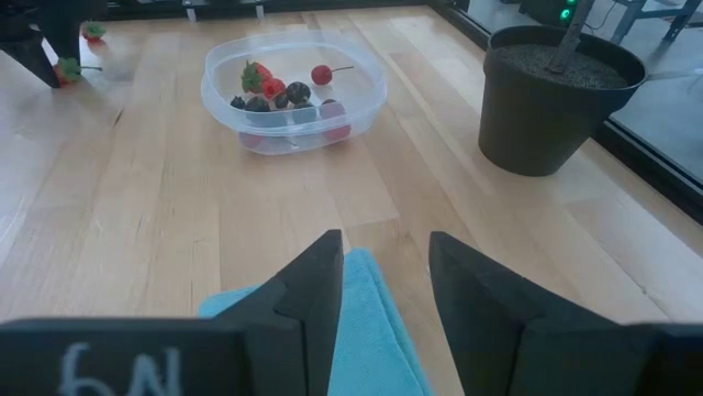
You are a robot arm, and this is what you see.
[request] Is pixel 240,146 or is pixel 104,287 the farther one from the camera?
[reply] pixel 240,146
[request] In terms of distance to the camera, which is greater: pixel 539,141 or pixel 350,282?
[reply] pixel 539,141
[request] Quick one: pixel 236,46 nearer the lens than pixel 420,238?
[reply] no
[request] Would pixel 595,202 be more than 19 cm from the camera in this shot?
[reply] yes
